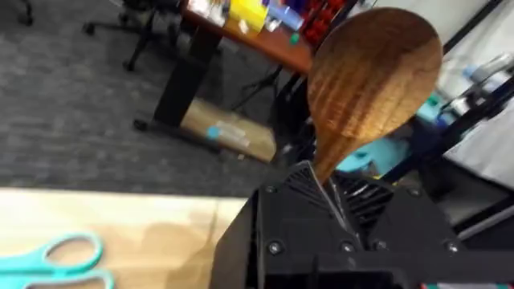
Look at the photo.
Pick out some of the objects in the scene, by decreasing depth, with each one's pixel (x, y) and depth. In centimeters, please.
- black office chair: [25, 17], 178.2 cm
- brown desk: [184, 82], 143.2 cm
- brown desk: [150, 242], 32.6 cm
- teal scissors: [22, 271], 24.2 cm

